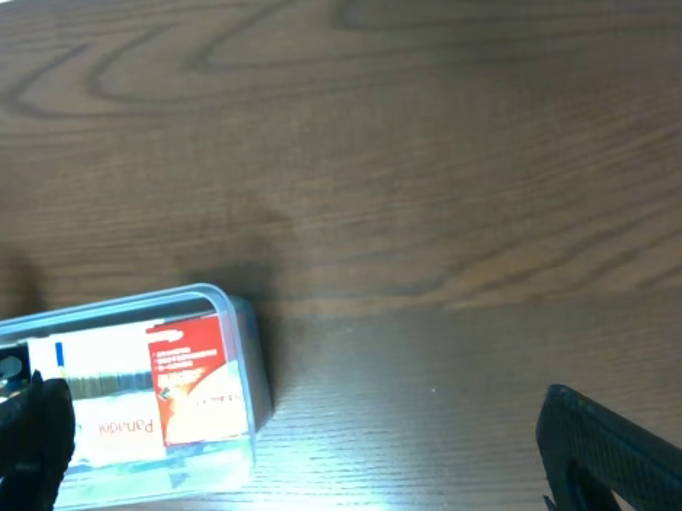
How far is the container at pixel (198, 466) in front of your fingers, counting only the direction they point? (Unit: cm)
Looks like 17.6 centimetres.
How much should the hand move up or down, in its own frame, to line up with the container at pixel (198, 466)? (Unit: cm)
You'd move 22.0 centimetres down.
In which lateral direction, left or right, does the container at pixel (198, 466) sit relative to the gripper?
Left for the container at pixel (198, 466).
